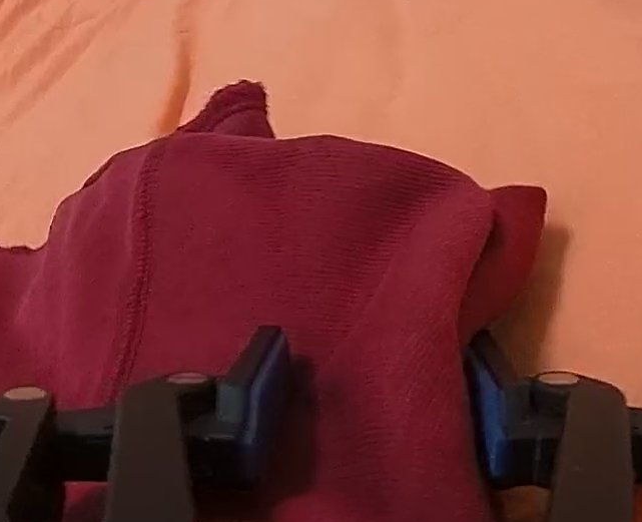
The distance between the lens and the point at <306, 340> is 0.15 meters.
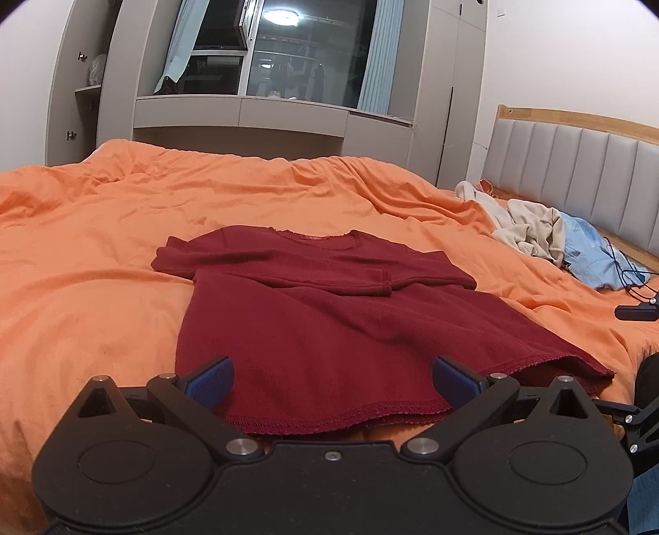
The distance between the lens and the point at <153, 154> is 1.05 meters.
